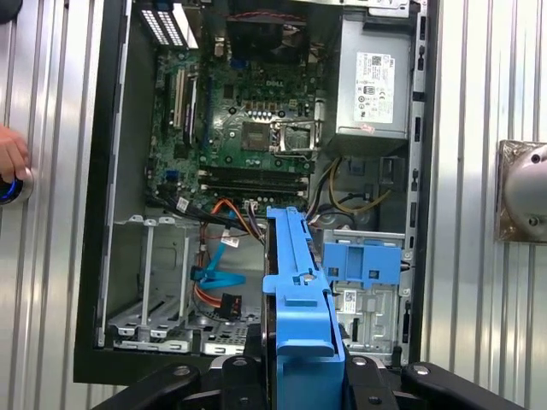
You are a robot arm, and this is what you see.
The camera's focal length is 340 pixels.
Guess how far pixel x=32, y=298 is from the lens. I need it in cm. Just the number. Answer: 52.0
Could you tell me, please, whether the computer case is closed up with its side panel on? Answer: No, it's open.
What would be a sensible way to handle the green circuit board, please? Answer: Hold it by the edges and avoid static.
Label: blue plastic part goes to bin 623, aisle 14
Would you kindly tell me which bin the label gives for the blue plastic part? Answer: Bin 623
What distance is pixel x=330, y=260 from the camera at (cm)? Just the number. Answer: 35.3
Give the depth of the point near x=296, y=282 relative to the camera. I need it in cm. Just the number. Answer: 13.8
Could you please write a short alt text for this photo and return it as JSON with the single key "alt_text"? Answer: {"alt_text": "Wrist-camera view of a gripper and a blue plastic part above an open desktop computer case on a ribbed metal surface"}
